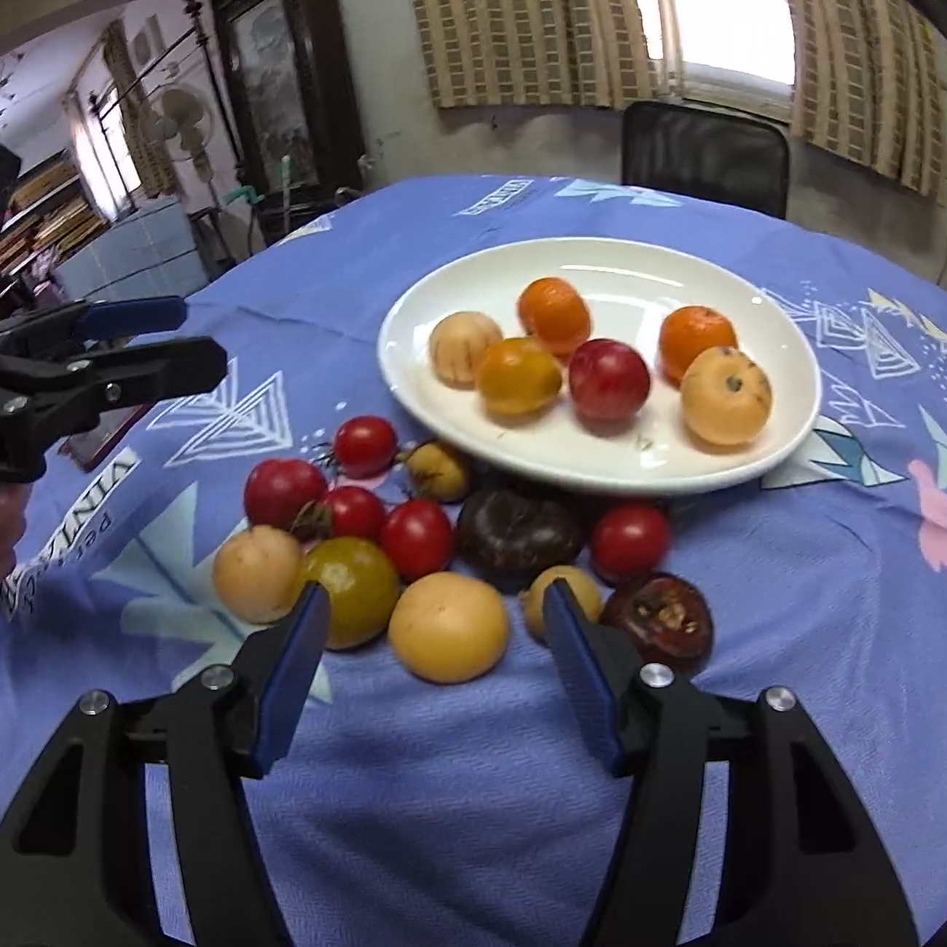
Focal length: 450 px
[request] Which half of the photo could be discarded by mistake without losing the pale speckled fruit near column 725, row 394, left or right?
[reply] left
[request] If a person described the pale round fruit near column 447, row 625 as being to the left of the pale speckled fruit near column 725, row 394 here, did they make an error?
[reply] no
